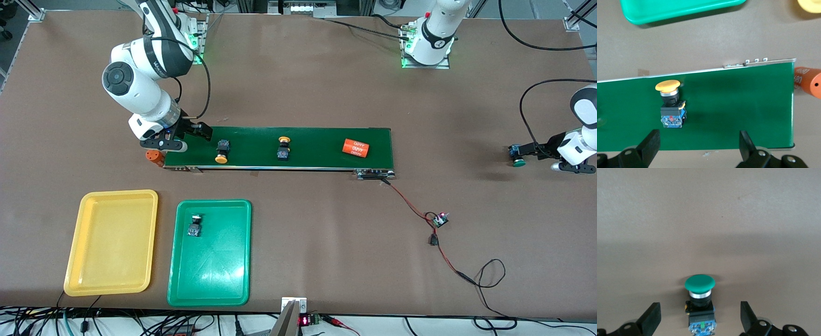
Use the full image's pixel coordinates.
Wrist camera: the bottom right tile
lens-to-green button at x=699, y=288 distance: 16.4 centimeters.
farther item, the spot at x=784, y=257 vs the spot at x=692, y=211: The spot at x=784, y=257.
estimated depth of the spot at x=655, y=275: 18.1 centimeters.
